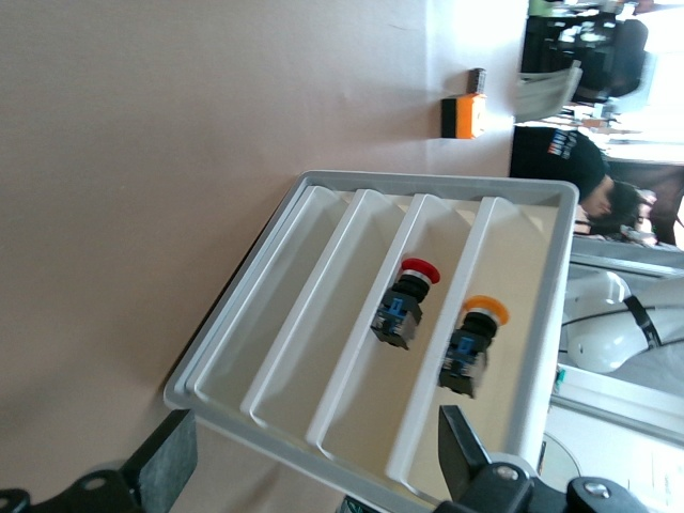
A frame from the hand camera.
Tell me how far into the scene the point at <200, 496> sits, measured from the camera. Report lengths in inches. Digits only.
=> 16.9
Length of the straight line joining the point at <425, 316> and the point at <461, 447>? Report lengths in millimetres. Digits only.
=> 252
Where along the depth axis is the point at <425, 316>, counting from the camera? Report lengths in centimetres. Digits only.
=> 36.8
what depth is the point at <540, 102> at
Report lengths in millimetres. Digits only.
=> 1680
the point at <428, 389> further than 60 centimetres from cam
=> no
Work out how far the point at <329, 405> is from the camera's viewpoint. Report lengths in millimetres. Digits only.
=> 305
